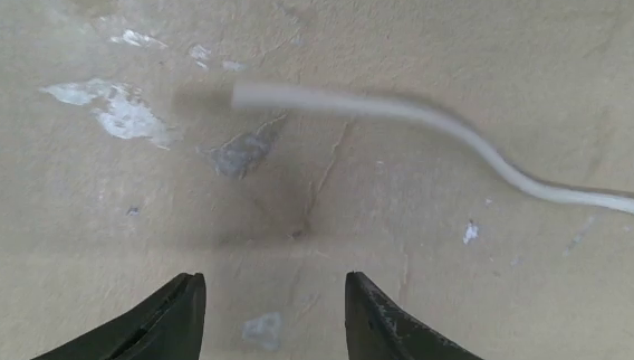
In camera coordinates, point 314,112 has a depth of 15 centimetres.
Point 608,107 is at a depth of 16 centimetres.
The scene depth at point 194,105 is 15 centimetres.
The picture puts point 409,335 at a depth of 9 centimetres.
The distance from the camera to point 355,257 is 17 centimetres.
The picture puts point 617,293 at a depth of 19 centimetres.
